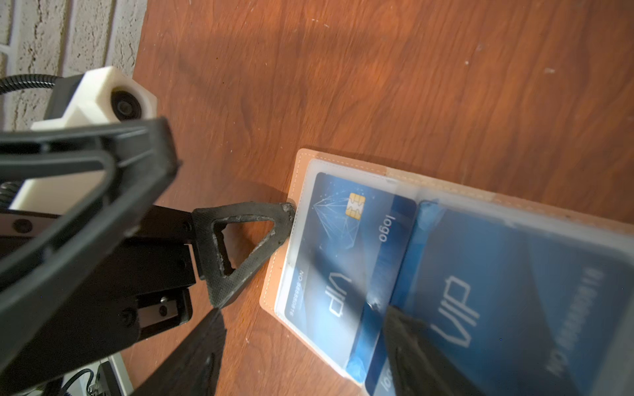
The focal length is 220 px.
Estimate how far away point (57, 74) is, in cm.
32.1
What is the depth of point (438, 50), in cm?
10.2
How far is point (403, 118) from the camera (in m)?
0.11
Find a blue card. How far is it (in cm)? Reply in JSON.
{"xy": [360, 220], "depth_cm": 11.6}
